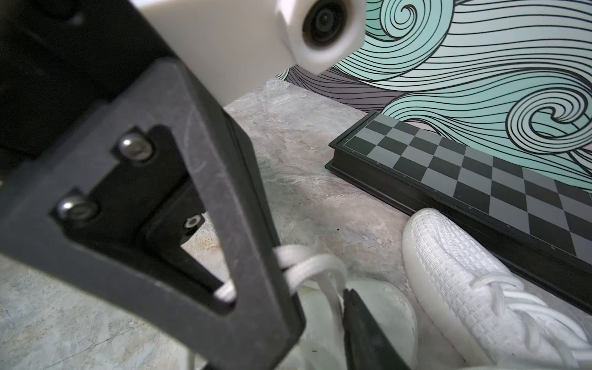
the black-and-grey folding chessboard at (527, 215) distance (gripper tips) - 27.7 centimetres
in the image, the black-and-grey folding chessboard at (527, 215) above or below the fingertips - above
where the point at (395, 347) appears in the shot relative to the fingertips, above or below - below
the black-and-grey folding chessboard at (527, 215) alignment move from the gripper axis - 24.3 centimetres to the right, 4.2 centimetres down
